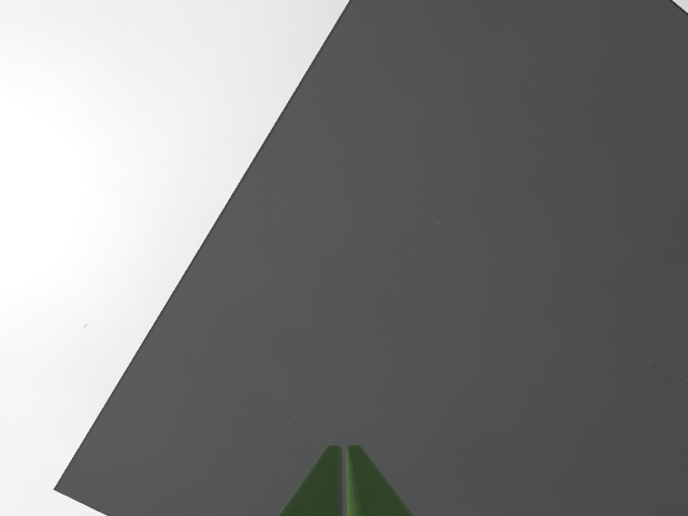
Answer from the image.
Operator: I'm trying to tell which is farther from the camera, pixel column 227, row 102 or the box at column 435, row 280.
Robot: pixel column 227, row 102
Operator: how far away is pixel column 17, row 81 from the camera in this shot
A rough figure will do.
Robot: 21 cm
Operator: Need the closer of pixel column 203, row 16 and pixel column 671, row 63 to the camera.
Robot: pixel column 671, row 63
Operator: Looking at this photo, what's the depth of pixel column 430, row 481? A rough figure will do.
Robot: 21 cm
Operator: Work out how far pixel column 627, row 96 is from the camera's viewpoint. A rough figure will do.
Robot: 16 cm
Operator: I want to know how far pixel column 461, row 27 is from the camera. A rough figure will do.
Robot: 16 cm
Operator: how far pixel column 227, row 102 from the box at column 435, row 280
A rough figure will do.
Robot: 10 cm
